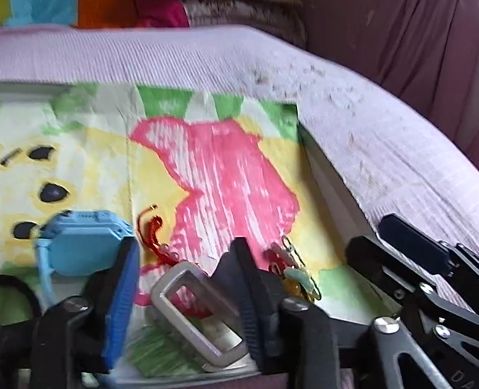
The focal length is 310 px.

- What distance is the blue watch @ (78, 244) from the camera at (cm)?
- Approx. 14.5 cm
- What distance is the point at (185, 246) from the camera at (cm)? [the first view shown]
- Approx. 21.2 cm
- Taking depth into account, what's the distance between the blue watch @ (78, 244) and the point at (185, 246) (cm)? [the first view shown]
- Approx. 8.2 cm
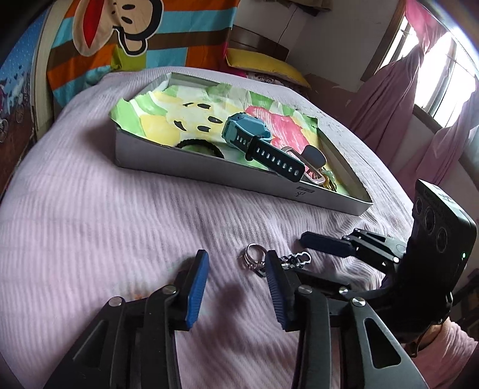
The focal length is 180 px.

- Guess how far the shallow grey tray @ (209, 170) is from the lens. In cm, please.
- Approx. 14.5 cm
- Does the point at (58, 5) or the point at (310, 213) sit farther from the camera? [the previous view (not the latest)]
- The point at (58, 5)
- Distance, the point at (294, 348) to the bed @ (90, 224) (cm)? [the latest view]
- Approx. 14.7 cm
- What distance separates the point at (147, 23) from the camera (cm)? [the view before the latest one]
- Approx. 95.0 cm
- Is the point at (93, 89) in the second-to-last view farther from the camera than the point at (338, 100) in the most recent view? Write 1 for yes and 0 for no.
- 0
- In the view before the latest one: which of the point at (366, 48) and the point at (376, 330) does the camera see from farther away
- The point at (366, 48)
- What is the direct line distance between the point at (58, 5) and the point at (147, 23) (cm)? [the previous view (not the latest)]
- Approx. 39.9 cm
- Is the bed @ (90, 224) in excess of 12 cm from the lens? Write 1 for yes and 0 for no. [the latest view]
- 0
